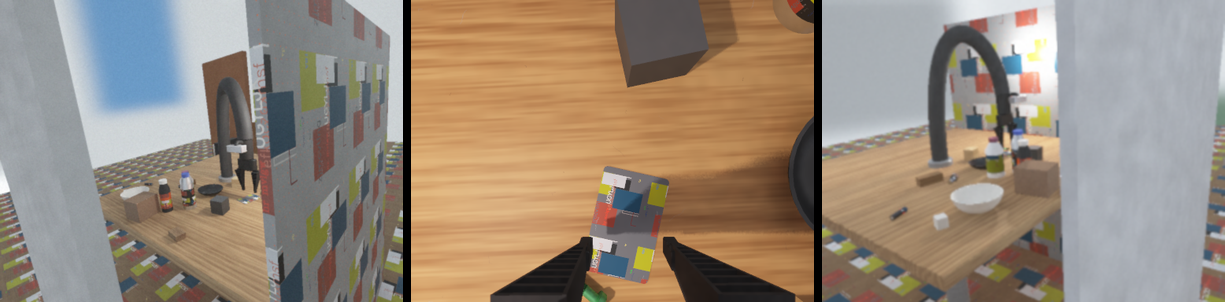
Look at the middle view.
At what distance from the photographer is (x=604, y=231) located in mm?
196

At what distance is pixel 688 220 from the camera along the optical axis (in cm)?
19.7

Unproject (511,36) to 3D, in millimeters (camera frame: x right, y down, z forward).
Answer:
(-83, -95, 201)

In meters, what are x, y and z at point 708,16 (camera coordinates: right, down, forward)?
(0.079, -0.110, 0.200)

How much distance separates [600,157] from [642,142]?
3.6cm

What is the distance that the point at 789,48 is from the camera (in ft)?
0.652

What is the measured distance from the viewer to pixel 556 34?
0.657 feet

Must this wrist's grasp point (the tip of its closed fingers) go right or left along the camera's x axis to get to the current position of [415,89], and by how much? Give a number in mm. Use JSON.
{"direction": "left", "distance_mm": 173}

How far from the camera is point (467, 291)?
0.197 m

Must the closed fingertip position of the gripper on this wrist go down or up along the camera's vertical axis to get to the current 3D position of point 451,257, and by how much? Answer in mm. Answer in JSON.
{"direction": "down", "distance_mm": 21}

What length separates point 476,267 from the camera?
0.648ft

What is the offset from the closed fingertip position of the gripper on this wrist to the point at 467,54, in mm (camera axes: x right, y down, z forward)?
(-130, -145, 32)

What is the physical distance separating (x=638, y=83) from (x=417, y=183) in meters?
0.197

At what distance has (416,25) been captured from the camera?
7.93 inches

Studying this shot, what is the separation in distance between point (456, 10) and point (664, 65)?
0.178m

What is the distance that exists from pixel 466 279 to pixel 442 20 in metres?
0.214

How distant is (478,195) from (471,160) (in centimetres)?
2.9

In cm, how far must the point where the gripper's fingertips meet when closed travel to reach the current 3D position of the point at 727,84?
14.9

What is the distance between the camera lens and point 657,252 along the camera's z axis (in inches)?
7.74

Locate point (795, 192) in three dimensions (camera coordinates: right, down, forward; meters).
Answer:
(0.129, 0.029, 0.173)

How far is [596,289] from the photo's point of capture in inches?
7.73

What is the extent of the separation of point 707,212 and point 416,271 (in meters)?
0.241
